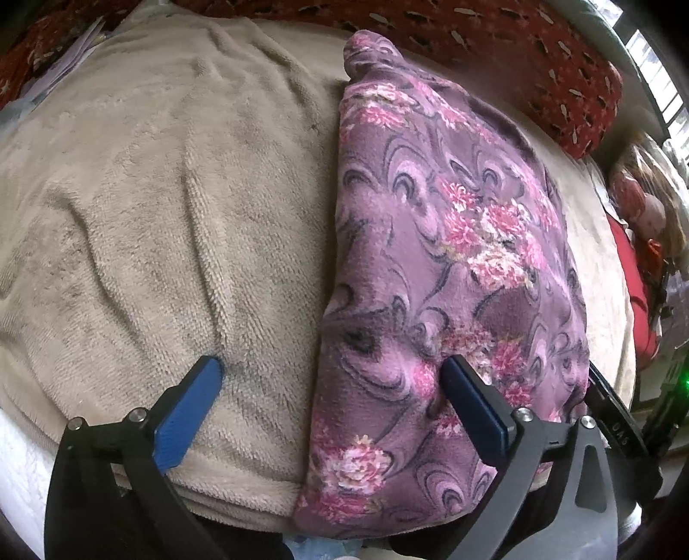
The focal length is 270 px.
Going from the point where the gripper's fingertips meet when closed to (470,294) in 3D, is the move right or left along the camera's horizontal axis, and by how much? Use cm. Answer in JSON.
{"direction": "right", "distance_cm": 6.3}

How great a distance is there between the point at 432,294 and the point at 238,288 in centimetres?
8.4

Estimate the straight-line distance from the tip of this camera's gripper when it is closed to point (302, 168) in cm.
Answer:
10.2

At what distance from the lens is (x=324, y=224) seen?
13.2 cm

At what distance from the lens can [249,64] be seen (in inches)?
7.13

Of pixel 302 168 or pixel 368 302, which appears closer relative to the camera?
pixel 368 302

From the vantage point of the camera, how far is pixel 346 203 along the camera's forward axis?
0.110m

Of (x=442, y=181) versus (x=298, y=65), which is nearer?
(x=442, y=181)

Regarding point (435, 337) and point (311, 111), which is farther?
point (311, 111)

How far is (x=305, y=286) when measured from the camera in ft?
0.394

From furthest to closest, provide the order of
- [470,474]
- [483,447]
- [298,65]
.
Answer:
[298,65] > [470,474] > [483,447]

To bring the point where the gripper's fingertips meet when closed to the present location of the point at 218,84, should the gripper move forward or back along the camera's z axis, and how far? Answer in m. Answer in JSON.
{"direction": "forward", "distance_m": 0.037}

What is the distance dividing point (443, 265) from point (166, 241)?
136mm

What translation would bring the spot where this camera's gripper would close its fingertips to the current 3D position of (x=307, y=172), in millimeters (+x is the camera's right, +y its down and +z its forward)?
(-16, -96, 11)

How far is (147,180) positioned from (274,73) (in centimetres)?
14.5

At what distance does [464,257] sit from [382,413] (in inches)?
3.20

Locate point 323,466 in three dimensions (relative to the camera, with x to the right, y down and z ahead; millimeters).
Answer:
(-5, 71, 85)

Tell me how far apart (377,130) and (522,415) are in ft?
0.455

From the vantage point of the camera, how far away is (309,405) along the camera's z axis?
0.340ft

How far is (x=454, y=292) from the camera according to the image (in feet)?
0.370

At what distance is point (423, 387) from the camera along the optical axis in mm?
97

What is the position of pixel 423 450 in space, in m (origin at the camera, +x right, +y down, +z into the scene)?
(0.037, 0.071, 0.091)

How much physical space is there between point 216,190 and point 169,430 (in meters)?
0.117

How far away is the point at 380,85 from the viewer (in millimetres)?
137

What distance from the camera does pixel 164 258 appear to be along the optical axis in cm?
11.2

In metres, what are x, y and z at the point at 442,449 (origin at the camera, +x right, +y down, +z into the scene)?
(0.046, 0.071, 0.091)

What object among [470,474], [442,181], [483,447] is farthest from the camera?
[442,181]
